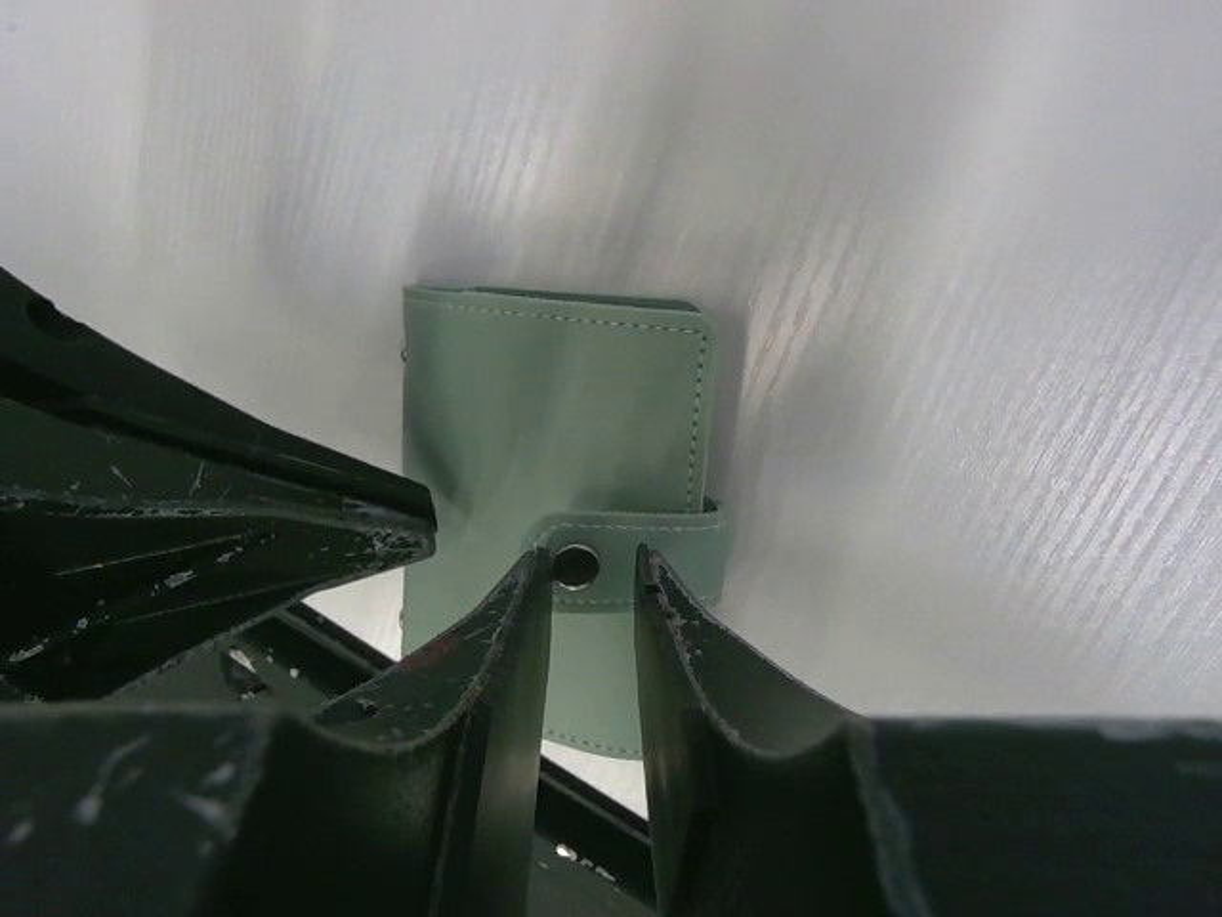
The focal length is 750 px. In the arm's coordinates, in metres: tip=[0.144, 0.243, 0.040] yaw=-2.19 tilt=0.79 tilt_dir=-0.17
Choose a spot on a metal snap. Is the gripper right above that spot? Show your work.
Metal snap: at (575, 564)
Going straight down, the gripper lands at: (603, 558)
Error right in the picture ≈ -0.006 m
Error up in the picture ≈ -0.002 m
Picture right, in the arm's axes = (cos(yaw), sin(yaw)) = (cos(-2.19), sin(-2.19)) = (-0.580, -0.814)
Picture up, in the arm's axes = (-sin(yaw), cos(yaw)) = (0.814, -0.580)
Move = error right * picture right + error up * picture up = -0.006 * (-0.580, -0.814) + (-0.002) * (0.814, -0.580) = (0.002, 0.006) m
Target = tip + move = (0.144, 0.243) + (0.002, 0.006) = (0.146, 0.249) m
Distance to move = sqrt(0.002^2 + 0.006^2) = 0.006 m
Lined up (within 0.02 m)? 0.006 < 0.02, so yes
